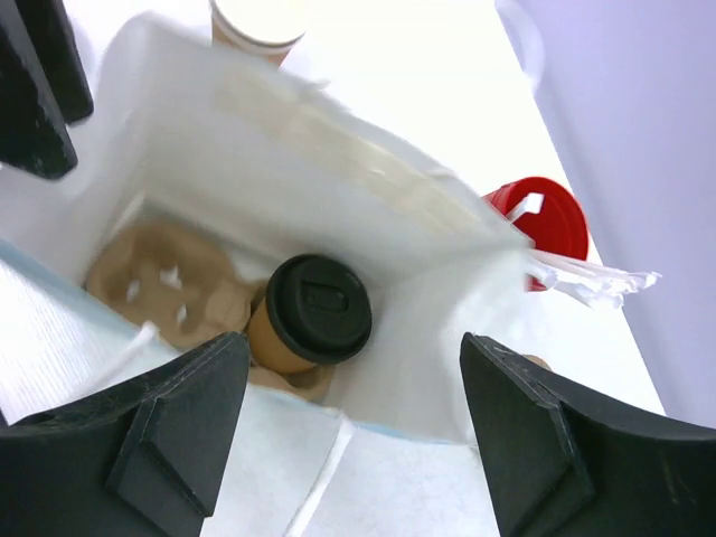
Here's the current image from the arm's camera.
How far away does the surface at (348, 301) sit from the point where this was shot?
about 0.340 meters
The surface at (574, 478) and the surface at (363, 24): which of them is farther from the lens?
the surface at (363, 24)
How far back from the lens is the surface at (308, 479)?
about 0.430 meters
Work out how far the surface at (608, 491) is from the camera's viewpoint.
about 0.065 meters
